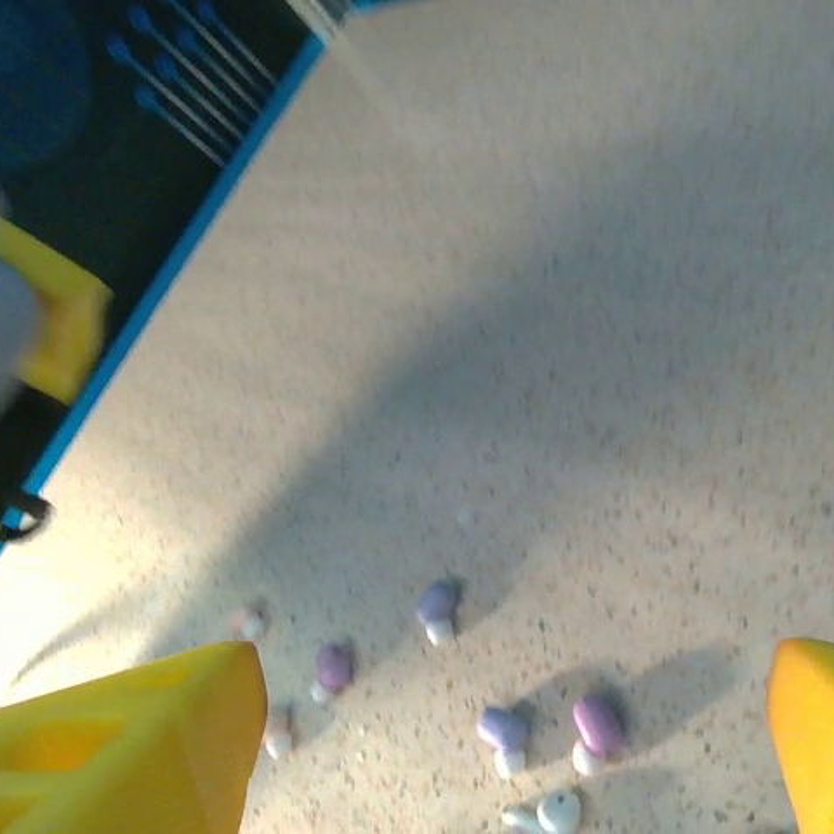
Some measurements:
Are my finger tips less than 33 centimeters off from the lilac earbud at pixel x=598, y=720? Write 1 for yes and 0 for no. 1
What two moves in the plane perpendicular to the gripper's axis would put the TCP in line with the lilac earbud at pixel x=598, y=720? right 3.3 centimeters, down 13.7 centimeters
